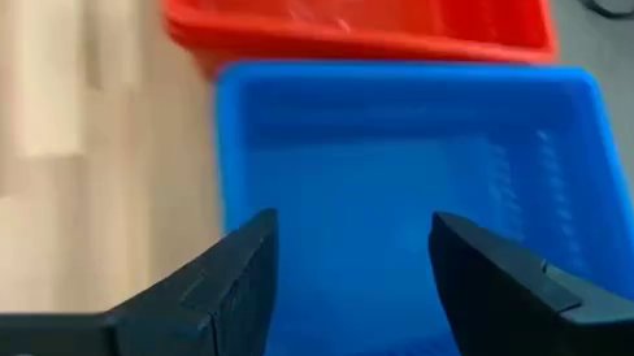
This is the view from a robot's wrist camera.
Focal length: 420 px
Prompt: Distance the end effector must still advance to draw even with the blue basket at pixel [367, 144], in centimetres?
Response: 8.9 centimetres

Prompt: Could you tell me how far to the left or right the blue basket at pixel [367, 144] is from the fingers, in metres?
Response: right: 0.011 metres

